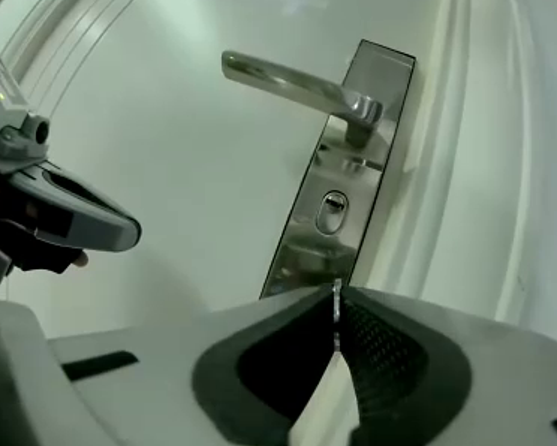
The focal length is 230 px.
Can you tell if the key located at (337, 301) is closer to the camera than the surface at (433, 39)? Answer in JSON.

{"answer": true}

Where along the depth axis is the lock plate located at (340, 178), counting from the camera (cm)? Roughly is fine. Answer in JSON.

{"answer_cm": 19}

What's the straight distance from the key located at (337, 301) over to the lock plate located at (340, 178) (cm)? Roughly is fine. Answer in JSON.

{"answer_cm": 12}

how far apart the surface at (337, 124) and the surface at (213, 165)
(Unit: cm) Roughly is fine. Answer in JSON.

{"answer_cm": 13}

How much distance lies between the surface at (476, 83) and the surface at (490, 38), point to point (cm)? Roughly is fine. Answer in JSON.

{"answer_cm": 8}

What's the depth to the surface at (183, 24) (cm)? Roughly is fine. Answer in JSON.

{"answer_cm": 24}

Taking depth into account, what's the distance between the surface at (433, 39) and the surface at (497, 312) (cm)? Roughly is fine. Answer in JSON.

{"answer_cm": 31}

